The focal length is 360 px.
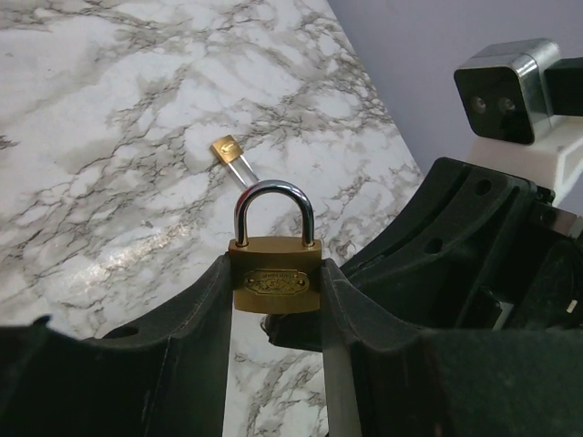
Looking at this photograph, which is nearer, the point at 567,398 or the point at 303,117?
the point at 567,398

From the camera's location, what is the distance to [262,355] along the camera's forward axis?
35.3 cm

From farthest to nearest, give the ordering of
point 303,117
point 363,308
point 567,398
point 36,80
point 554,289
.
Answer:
point 303,117
point 36,80
point 554,289
point 363,308
point 567,398

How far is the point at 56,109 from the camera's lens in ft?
1.00

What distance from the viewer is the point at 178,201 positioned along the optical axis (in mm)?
349

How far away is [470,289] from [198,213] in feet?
0.88

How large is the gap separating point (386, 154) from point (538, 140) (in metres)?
0.45

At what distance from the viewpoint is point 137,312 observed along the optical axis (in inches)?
11.66

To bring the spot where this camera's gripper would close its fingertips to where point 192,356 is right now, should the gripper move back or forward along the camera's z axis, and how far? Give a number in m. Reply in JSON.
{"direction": "back", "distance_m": 0.069}

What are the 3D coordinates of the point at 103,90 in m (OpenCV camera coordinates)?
(-0.181, -0.126, 0.336)

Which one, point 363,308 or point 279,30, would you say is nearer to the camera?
point 363,308

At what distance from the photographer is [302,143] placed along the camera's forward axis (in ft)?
1.59

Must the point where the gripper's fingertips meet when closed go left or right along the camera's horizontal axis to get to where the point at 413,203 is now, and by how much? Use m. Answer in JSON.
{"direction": "right", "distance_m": 0.067}

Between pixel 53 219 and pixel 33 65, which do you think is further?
pixel 33 65

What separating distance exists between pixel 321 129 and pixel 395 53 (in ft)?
0.85

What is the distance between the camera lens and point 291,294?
0.478 feet

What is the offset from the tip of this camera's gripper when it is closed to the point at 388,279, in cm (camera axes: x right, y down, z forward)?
(4.8, 0.7, 0.9)

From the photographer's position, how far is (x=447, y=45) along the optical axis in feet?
1.93

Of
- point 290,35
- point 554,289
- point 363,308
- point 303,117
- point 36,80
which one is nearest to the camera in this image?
point 363,308

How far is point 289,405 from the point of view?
1.159 ft

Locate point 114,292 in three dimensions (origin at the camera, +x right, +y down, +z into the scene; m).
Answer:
(-0.147, 0.057, 0.290)

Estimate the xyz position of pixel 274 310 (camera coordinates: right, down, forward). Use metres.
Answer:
(-0.008, 0.037, 0.149)

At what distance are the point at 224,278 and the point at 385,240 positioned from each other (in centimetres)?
8.9

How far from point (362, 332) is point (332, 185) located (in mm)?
429

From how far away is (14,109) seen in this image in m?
0.29

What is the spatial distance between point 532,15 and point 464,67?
1.557 feet

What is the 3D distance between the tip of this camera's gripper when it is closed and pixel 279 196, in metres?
0.29
